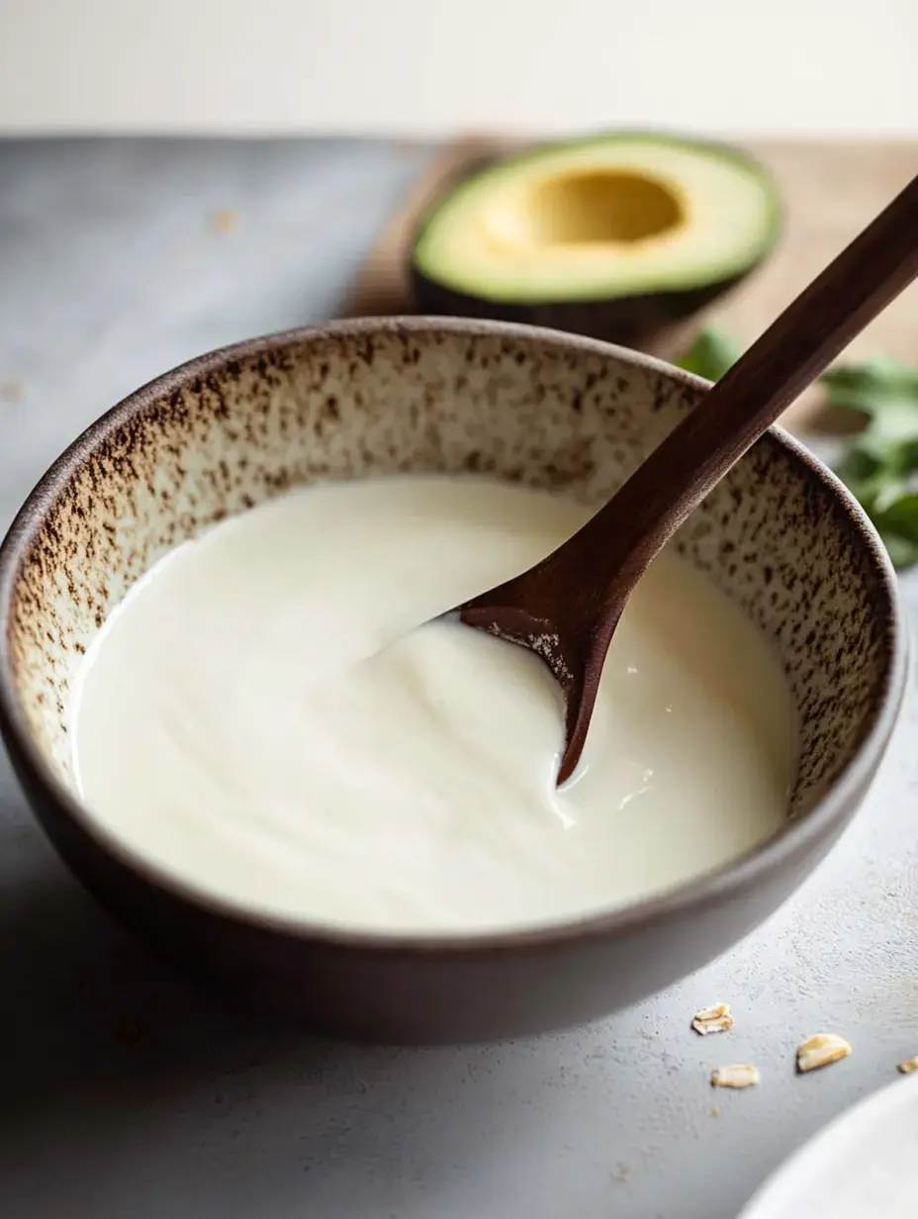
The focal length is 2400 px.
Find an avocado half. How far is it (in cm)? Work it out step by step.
Position in the image: (597, 234)
Edges: (411, 263), (777, 209)
Size in the image = sqrt((777 - 411)**2 + (263 - 209)**2) = 370 px
Real size ~ 9.8 cm
Depth = focal length * real size / size in the image = 2400 * 9.8 / 370 = 63.6 cm
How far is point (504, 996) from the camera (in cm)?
43.0
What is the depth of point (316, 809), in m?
0.48
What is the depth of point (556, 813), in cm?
48.1
